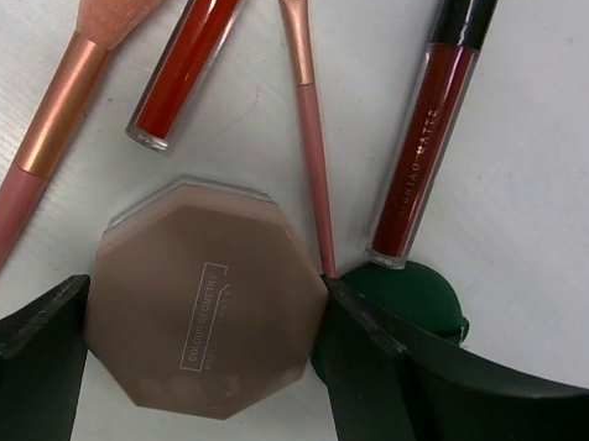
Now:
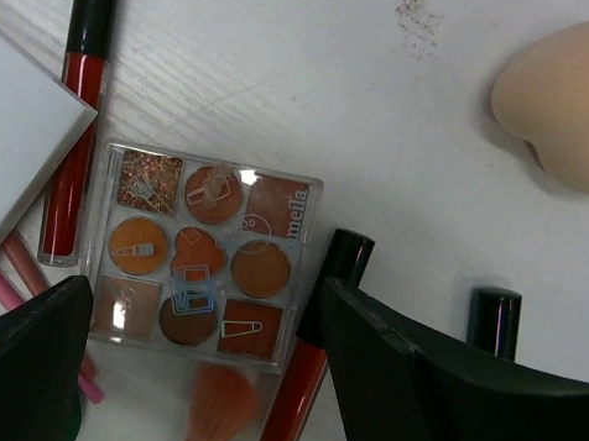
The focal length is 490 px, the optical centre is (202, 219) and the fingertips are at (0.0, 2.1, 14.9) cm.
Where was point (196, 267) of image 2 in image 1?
out of view
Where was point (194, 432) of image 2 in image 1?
[85, 17]
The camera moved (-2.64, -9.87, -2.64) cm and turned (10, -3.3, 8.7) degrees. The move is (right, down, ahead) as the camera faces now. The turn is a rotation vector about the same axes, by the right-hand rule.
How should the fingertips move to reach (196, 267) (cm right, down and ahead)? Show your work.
In image 1: out of view, so can't triangulate
Depth ≈ 15.8 cm
Right of the camera = (x − centre x) × depth / focal length = (196 − 202) × 15.8 / 490 = -0.2 cm
Down from the camera = (y − centre y) × depth / focal length = (267 − 219) × 15.8 / 490 = 1.5 cm
Offset = (right, down, depth) − fingertips = (-0.2, 1.5, 15.8) − (0.0, 2.1, 14.9) = (-0.2, -0.6, 0.9) cm
If I closed now, would that point be between the fingertips? maybe
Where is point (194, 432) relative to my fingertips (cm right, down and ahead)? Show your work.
In image 1: (85, 17)
Lens distortion: small
With the camera's turn undone = (85, 17) rotated by (-10, 3.3, -8.7) degrees = (98, 129)
Disparity in y = 129 − 432 = -303 px
Pixels from centre = 129 − 219 = -90 px
Depth = (focal length × move down − pixels from centre × move ahead) / disparity = (490 × (-9.87) − (-90) × (-2.64)) / (-303) = (-4836.3 − 237.6) / (-303) = -5073.9 / (-303) = 16.7 cm
Right of the camera = (x − centre x) × depth / focal length = (194 − 202) × 16.7 / 490 = -0.3 cm
Down from the camera = (y − centre y) × depth / focal length = (432 − 219) × 16.7 / 490 = 7.3 cm
Offset = (right, down, depth) − fingertips = (-0.3, 7.3, 16.7) − (0.0, 2.1, 14.9) = (-0.3, 5.2, 1.8) cm
If I closed now, would that point be between the fingertips? no
